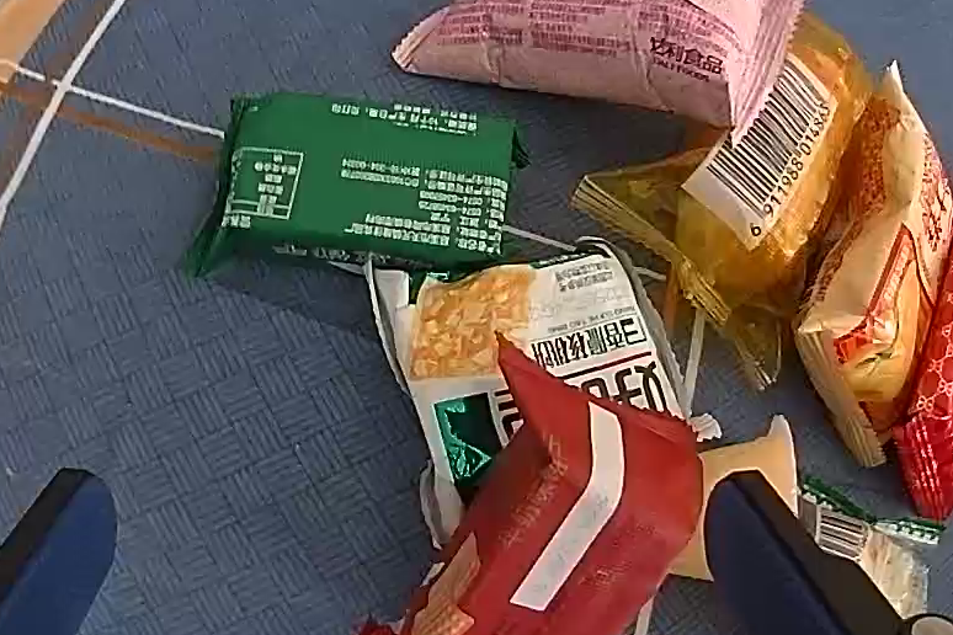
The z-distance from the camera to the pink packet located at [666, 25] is 17.0 centimeters.
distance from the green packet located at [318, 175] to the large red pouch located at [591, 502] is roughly 9.9 centimeters
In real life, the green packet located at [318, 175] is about 7.1 centimeters long.
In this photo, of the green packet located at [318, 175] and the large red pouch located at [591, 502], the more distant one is the green packet.
